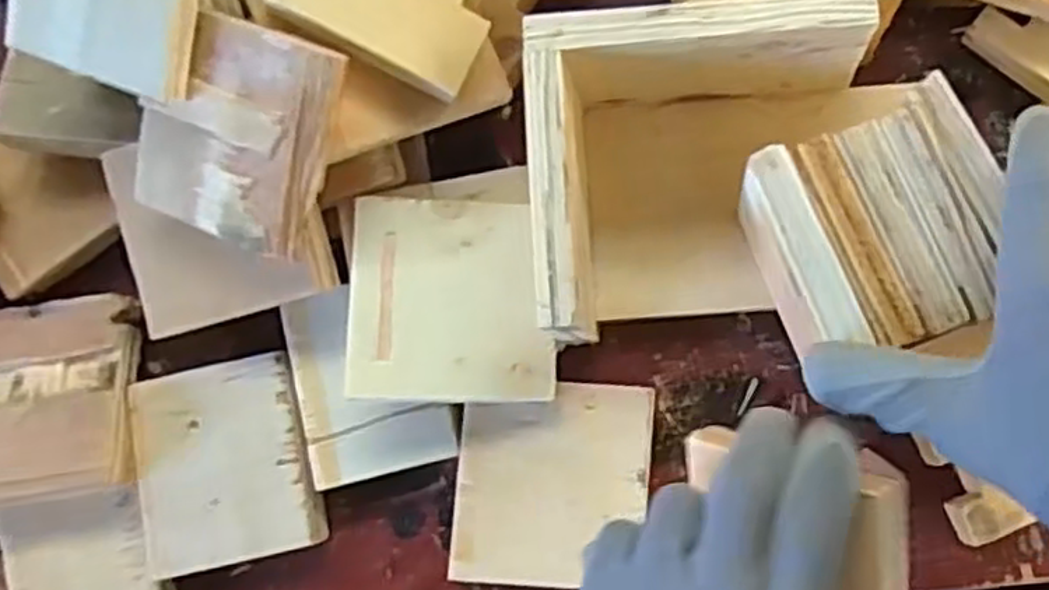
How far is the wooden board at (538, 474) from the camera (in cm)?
41.9
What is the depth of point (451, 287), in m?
0.412
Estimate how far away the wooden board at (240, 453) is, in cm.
42.4
